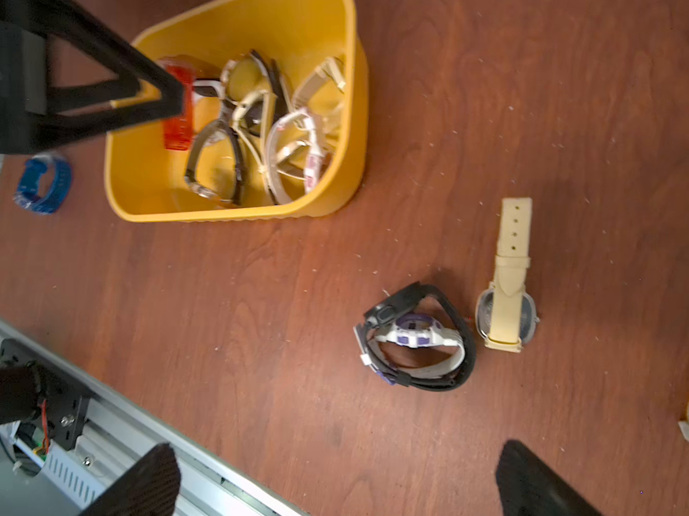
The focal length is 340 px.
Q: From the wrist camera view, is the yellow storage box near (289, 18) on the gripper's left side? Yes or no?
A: yes
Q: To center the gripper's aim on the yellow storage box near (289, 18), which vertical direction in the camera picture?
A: up
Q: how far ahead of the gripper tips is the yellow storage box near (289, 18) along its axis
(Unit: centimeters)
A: 26.9 cm
